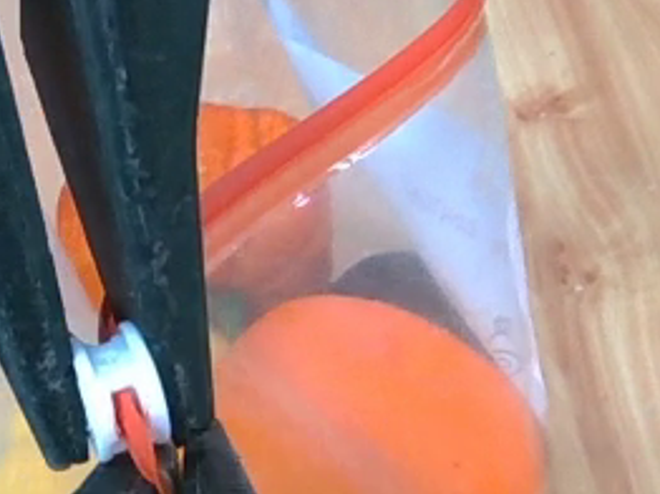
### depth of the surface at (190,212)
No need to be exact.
Roughly 4 in from the viewpoint.

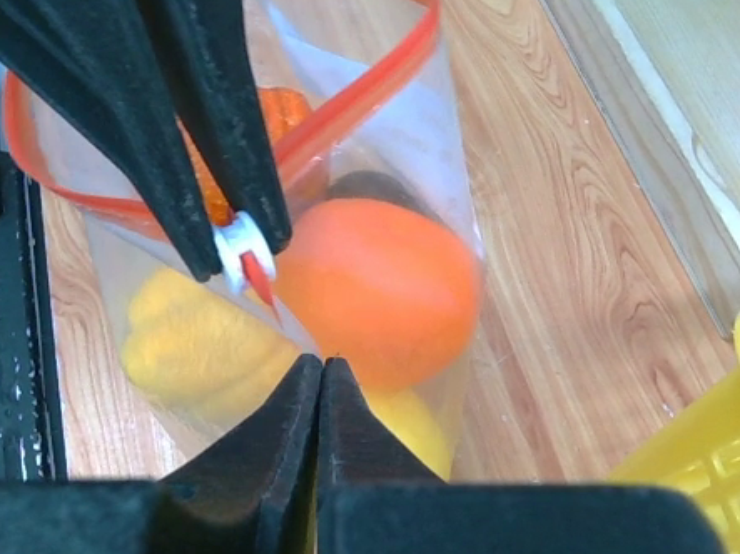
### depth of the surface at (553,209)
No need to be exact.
Roughly 18 in from the viewpoint.

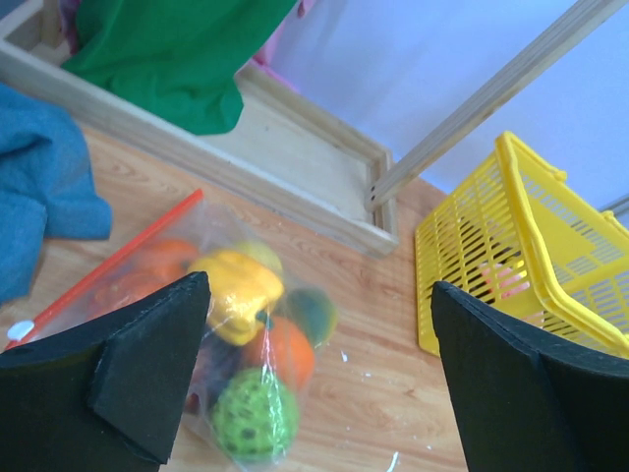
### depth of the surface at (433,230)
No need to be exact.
Roughly 27 in from the viewpoint.

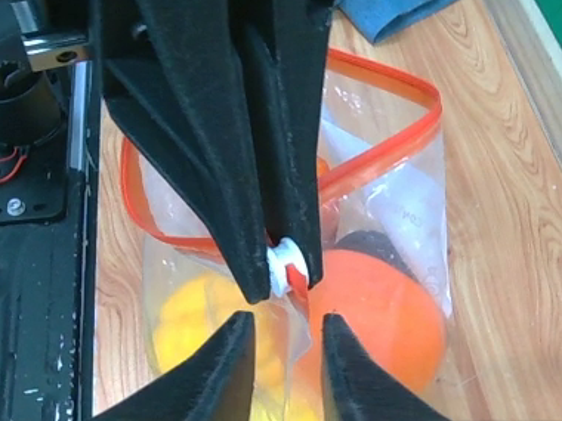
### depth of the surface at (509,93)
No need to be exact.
Roughly 22 in from the viewpoint.

